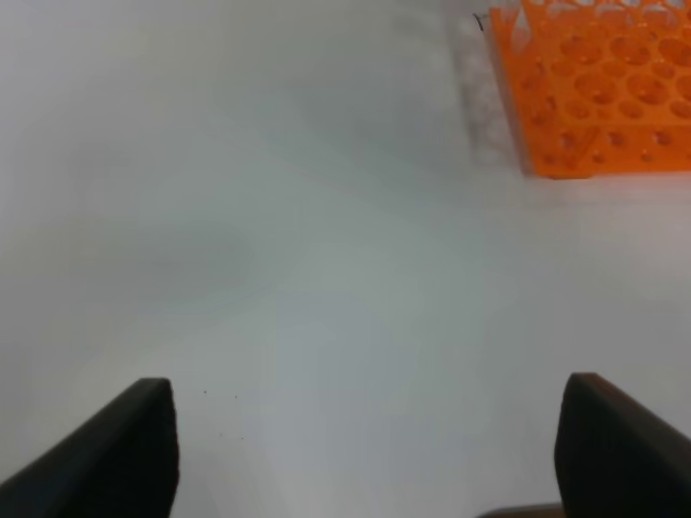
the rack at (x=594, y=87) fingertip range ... 364 millimetres
